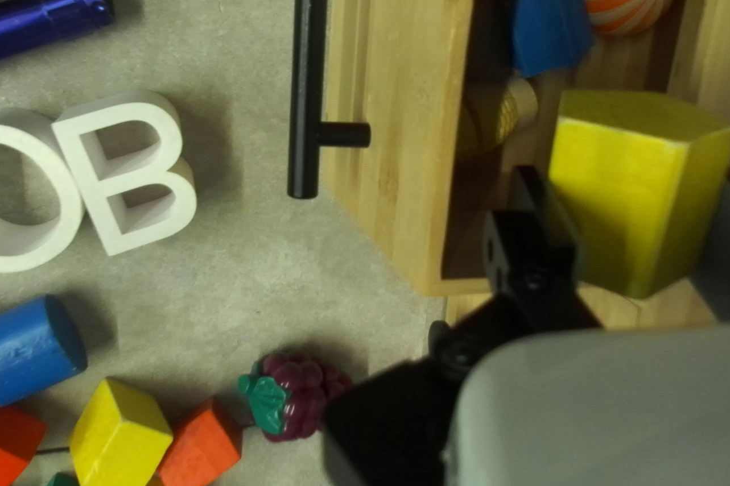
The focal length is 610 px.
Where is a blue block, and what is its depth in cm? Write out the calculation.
Pixel: (24, 353)
Edges: (5, 312), (39, 390)
Size in the image = sqrt((39 - 5)^2 + (390 - 312)^2) = 85 px
True size: about 4.1 cm
Distance from the camera = focal length * true size / size in the image = 610 * 4.1 / 85 = 29.4 cm
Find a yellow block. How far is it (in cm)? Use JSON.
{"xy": [643, 148], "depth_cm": 13.3}
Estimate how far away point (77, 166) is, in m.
0.260
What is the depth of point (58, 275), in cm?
30.9
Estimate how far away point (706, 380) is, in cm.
7.4
